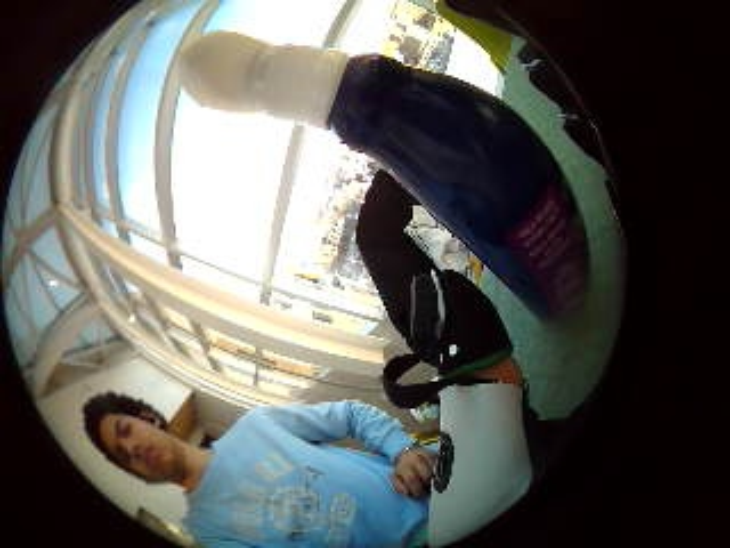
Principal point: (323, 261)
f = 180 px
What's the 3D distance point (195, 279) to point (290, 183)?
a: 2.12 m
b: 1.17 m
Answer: b
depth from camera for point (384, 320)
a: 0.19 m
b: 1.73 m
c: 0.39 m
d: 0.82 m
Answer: b
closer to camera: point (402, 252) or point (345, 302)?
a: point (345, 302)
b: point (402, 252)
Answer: b
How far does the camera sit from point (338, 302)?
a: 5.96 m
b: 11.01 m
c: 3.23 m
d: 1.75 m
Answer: d
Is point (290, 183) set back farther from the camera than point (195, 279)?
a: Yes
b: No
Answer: b
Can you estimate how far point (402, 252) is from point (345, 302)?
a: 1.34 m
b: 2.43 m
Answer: a
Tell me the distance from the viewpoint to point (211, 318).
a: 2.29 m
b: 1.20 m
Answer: b
